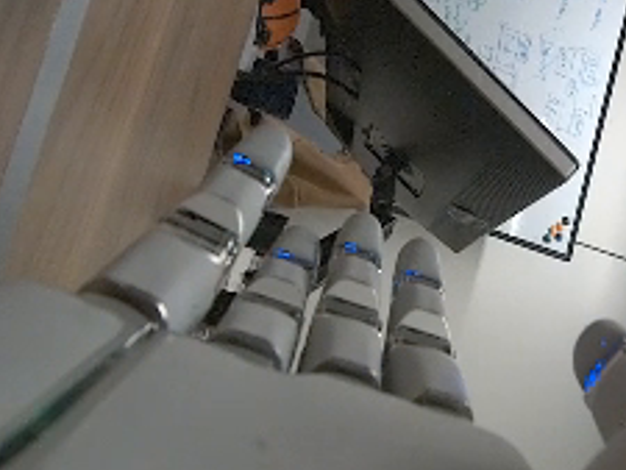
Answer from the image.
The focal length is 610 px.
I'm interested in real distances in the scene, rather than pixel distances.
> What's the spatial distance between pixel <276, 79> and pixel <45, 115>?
0.707 m.
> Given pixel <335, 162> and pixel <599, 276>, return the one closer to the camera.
Pixel <335, 162>.
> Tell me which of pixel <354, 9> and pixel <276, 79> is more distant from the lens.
Pixel <276, 79>.
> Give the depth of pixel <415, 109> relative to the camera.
0.804 m.
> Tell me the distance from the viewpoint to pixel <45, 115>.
0.262 m.
